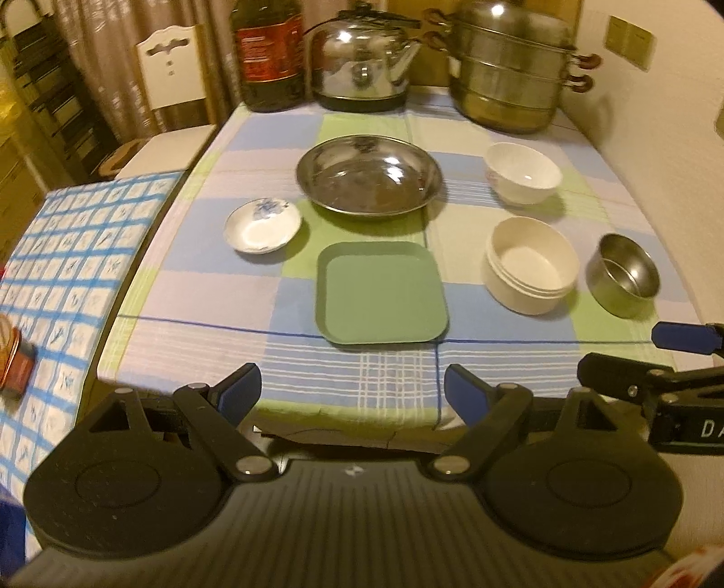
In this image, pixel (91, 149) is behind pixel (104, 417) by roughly 1.519m.
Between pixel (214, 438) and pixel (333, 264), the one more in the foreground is pixel (214, 438).
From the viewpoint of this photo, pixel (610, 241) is 0.368m away.
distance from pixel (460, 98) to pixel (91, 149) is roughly 2.242m
